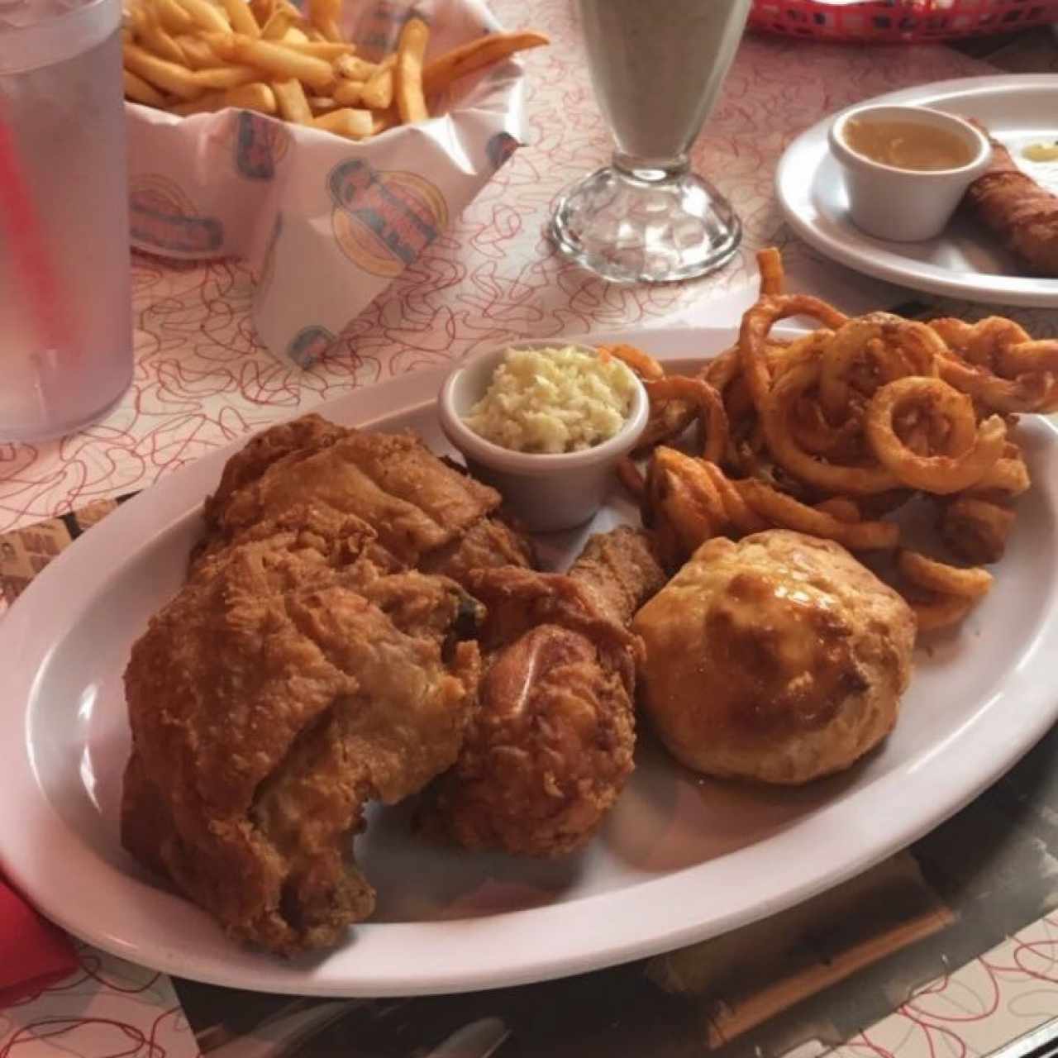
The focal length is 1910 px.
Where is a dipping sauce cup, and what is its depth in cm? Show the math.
Location: (902, 183)
Edges: (842, 169), (986, 166)
Size in pixels = √((986 − 842)² + (169 − 166)²) = 144 px
Real size ≈ 5.7 cm
Depth = focal length × real size ÷ size in pixels = 1910 × 5.7 ÷ 144 = 75.6 cm
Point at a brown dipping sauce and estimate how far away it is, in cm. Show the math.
Location: (907, 145)
Edges: (845, 135), (972, 155)
Size in pixels = √((972 − 845)² + (155 − 135)²) = 129 px
Real size ≈ 5.3 cm
Depth = focal length × real size ÷ size in pixels = 1910 × 5.3 ÷ 129 = 78.5 cm
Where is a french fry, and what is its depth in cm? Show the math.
Location: (476, 57)
Edges: (422, 79), (542, 33)
Size in pixels = √((542 − 422)² + (79 − 33)²) = 129 px
Real size ≈ 5.1 cm
Depth = focal length × real size ÷ size in pixels = 1910 × 5.1 ÷ 129 = 75.5 cm
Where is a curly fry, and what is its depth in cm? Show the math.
Location: (816, 518)
Edges: (733, 483), (894, 546)
Size in pixels = √((894 − 733)² + (546 − 483)²) = 173 px
Real size ≈ 5.4 cm
Depth = focal length × real size ÷ size in pixels = 1910 × 5.4 ÷ 173 = 59.6 cm
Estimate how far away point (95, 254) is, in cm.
64.9
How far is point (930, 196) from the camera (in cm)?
74.5
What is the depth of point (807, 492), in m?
0.620
